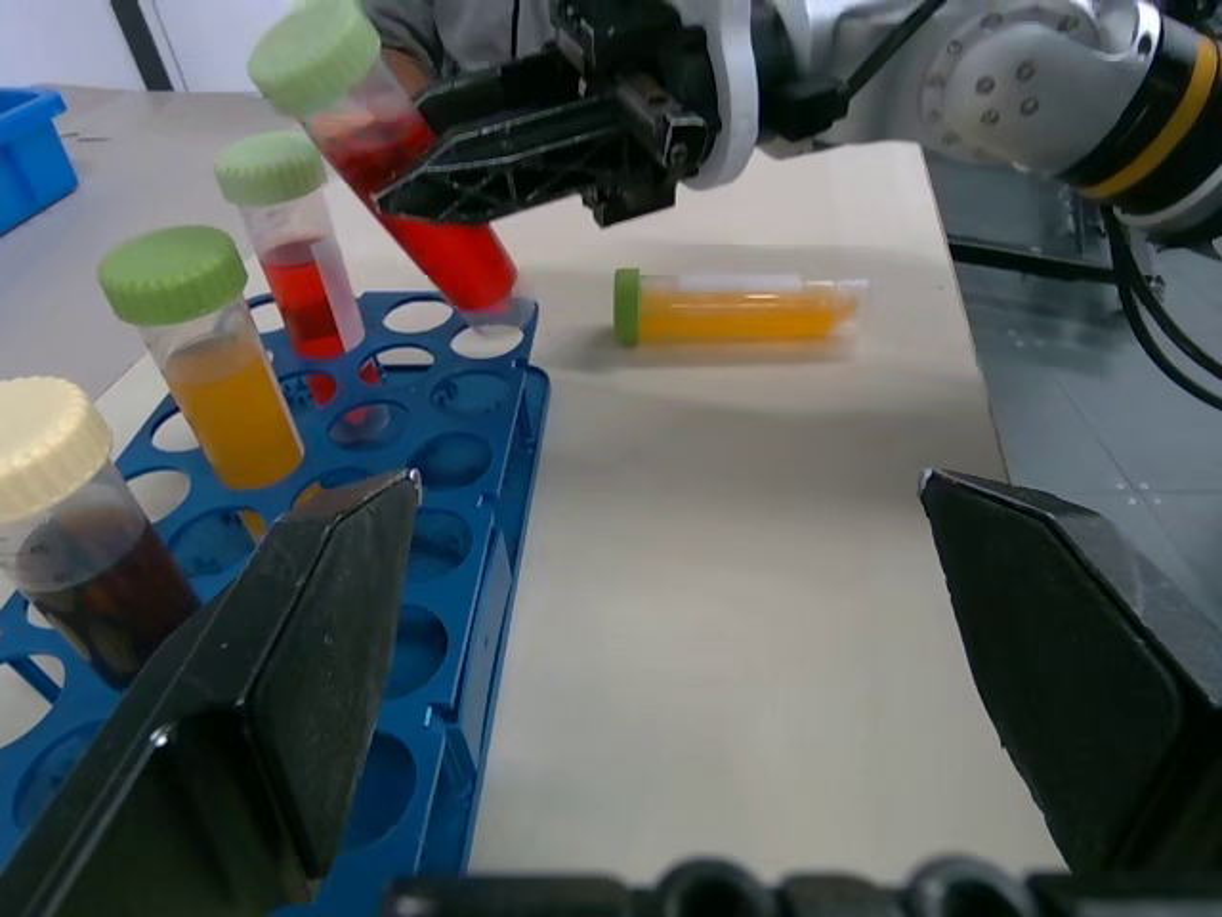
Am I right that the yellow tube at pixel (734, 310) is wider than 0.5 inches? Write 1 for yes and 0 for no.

1

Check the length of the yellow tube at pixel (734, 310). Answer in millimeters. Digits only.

112

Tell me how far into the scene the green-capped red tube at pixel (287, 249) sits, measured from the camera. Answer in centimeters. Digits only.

25.6

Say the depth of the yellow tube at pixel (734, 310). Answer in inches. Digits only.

13.5

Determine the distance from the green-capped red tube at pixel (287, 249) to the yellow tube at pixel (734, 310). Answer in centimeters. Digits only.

18.8

